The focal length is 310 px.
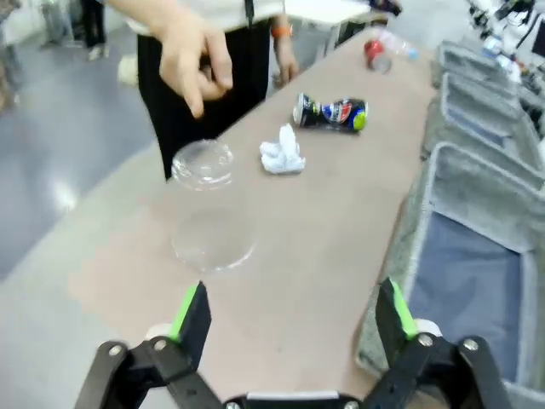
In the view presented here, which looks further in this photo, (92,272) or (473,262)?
(473,262)

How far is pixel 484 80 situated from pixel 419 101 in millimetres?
439

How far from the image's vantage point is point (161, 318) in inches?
10.66

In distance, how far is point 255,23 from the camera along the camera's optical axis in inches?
23.44

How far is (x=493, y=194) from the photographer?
1.143 feet

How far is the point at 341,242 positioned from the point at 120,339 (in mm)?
257

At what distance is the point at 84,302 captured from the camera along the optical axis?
269mm

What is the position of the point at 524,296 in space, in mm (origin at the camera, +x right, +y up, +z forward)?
(321, -112, 293)

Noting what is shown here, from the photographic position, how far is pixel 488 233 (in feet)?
1.177

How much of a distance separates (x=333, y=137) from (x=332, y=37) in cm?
100.1

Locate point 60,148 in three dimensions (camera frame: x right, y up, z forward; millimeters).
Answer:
(-1542, 438, 1813)

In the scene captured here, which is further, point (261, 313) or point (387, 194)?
point (387, 194)

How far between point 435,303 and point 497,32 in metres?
2.069

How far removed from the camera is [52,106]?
2178 millimetres

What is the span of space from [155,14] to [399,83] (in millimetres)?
562

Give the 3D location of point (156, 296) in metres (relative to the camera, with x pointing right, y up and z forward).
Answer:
(-0.119, -0.086, 0.285)

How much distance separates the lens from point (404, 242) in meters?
0.274

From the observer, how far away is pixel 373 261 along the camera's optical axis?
0.332 m

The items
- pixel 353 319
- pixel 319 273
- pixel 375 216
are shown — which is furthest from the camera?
pixel 375 216

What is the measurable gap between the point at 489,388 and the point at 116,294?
0.316 m

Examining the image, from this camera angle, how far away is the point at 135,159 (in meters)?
1.766

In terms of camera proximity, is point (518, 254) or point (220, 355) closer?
point (220, 355)

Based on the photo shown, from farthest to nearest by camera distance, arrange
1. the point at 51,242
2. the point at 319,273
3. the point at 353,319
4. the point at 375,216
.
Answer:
the point at 51,242
the point at 375,216
the point at 319,273
the point at 353,319
